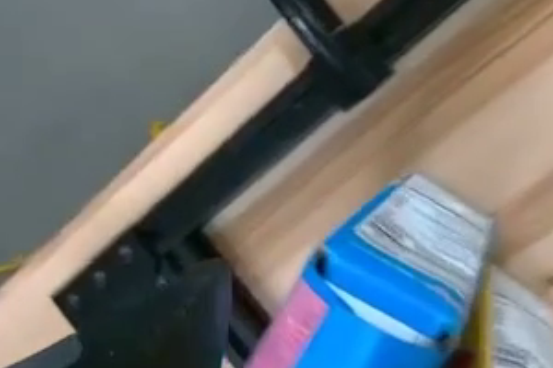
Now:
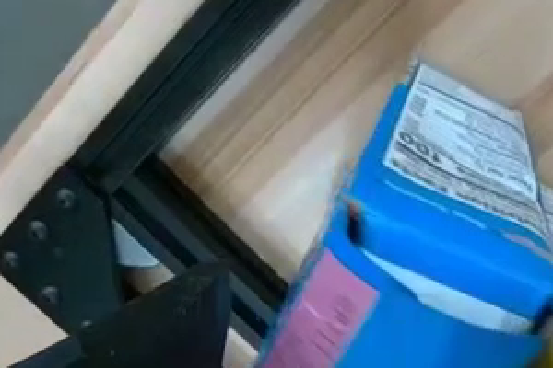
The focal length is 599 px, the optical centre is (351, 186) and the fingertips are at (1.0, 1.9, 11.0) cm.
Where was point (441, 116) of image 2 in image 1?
[416, 211]
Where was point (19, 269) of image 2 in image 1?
[79, 310]
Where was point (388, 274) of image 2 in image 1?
[338, 296]
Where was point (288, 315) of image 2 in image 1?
[271, 329]
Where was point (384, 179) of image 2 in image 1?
[349, 239]
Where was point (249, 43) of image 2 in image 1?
[284, 148]
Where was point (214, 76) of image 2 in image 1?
[254, 171]
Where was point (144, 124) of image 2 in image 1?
[196, 203]
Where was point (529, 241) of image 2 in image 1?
[445, 292]
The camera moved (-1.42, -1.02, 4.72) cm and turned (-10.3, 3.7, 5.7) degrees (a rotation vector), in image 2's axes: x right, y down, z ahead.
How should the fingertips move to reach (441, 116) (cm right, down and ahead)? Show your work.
Match in image 1: (416, 211)
Lens distortion: small
With the camera's turn undone = (416, 211) rotated by (10.3, -3.7, -5.7) degrees = (374, 98)
Disparity in x = 374 - 441 = -67 px
Pixels from centre = 374 - 351 = 23 px
Depth = (focal length · move right - pixels from centre · move ahead) / disparity = (599 · (-1.42) - 23 · 4.72) / (-67) = (-850.58 - 108.56) / (-67) = -959.14 / (-67) = 14.3 cm
Right of the camera = (x - centre x) · depth / focal length = (441 - 351) · 14.3 / 599 = 2.1 cm
Down from the camera = (y - centre y) · depth / focal length = (116 - 186) · 14.3 / 599 = -1.7 cm
From the fingertips = (right, down, depth) - fingertips = (2.1, -1.7, 14.3) - (1.0, 1.9, 11.0) = (1.1, -3.6, 3.3) cm
Between the fingers? no
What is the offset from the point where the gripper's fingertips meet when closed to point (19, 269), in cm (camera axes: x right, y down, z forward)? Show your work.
Match in image 1: (79, 310)
Lens distortion: small
With the camera's turn undone = (79, 310) rotated by (10.3, -3.7, -5.7) degrees = (47, 231)
Disparity in y = 231 - 269 = -38 px
Pixels from centre = 231 - 186 = 45 px
Depth = (focal length · move down - pixels from centre · move ahead) / disparity = (599 · (-1.02) - 45 · 4.72) / (-38) = (-610.98 - 212.4) / (-38) = -823.38 / (-38) = 21.7 cm
Right of the camera = (x - centre x) · depth / focal length = (19 - 351) · 21.7 / 599 = -12.0 cm
Down from the camera = (y - centre y) · depth / focal length = (269 - 186) · 21.7 / 599 = 3.0 cm
From the fingertips = (right, down, depth) - fingertips = (-12.0, 3.0, 21.7) - (1.0, 1.9, 11.0) = (-13.0, 1.1, 10.7) cm
Between the fingers? no
